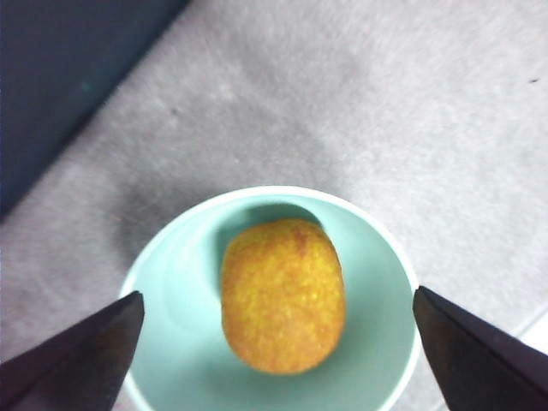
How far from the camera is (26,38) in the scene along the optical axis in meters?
0.168

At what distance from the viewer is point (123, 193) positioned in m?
0.190

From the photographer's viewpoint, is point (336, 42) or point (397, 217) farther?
point (397, 217)

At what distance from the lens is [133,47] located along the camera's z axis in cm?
17.3

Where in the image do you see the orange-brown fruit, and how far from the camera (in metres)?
(282, 294), 0.160 metres

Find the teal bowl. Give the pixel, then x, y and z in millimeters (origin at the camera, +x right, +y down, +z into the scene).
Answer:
(181, 283), at (-48, 38, 187)

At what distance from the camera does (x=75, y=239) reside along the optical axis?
0.634 ft

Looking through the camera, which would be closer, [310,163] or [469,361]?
[469,361]

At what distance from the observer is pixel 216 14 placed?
0.579 ft

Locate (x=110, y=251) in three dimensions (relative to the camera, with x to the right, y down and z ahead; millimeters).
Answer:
(-86, 23, 196)

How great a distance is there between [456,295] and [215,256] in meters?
0.135

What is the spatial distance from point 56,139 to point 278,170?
10.4cm

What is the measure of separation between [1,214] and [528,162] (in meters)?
0.265

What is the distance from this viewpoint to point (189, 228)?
0.178 metres

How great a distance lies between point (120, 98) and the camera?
181 millimetres

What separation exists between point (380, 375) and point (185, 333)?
0.094 m

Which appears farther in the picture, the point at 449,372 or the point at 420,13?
the point at 420,13

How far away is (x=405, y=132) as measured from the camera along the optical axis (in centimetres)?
19.6

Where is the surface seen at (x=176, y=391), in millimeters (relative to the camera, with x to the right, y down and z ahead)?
(-46, 83, 173)
